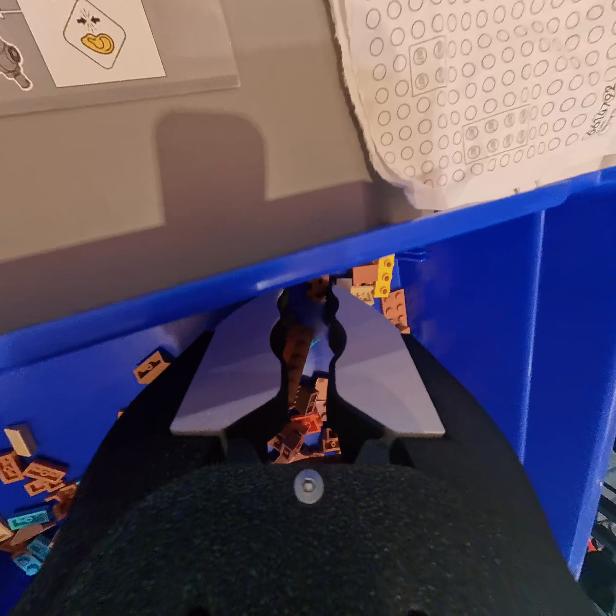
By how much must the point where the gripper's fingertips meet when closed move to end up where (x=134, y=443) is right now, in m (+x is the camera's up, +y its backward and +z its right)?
(-0.041, 0.084, -0.040)

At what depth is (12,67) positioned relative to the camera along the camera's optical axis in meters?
0.095

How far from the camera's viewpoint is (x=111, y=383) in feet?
0.443

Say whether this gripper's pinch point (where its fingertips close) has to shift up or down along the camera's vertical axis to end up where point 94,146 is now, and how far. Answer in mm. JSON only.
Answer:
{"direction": "up", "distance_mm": 58}

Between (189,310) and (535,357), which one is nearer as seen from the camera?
(189,310)

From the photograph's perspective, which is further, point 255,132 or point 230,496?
point 255,132

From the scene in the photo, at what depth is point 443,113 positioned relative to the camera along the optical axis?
4.88 inches

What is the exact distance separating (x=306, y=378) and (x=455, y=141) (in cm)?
15.5

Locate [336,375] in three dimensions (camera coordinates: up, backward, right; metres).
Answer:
(-0.020, -0.078, 0.008)

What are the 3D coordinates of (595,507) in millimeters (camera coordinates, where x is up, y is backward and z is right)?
(-82, -106, 118)

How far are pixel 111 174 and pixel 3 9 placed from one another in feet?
0.180

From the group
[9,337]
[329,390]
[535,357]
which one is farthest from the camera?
[535,357]

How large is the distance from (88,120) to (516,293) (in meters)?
0.187

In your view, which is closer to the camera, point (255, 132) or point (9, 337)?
point (9, 337)

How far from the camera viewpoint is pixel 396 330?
0.097m

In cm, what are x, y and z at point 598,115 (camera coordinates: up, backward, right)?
(10.0, -13.4, 15.0)

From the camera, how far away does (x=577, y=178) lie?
2.63 inches

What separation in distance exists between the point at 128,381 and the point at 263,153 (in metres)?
0.137

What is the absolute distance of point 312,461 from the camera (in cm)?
18.1

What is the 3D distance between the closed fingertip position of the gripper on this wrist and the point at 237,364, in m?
0.072

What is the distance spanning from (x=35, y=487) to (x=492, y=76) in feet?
1.015

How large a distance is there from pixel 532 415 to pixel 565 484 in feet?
0.100

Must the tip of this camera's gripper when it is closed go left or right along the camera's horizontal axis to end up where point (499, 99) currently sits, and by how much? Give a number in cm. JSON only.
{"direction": "right", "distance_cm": 9.4}

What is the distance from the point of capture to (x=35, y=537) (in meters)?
0.144

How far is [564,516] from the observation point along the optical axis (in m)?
0.117

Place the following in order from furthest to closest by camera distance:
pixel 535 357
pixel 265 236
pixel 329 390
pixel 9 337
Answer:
pixel 265 236 → pixel 535 357 → pixel 329 390 → pixel 9 337

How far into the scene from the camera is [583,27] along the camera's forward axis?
0.120m
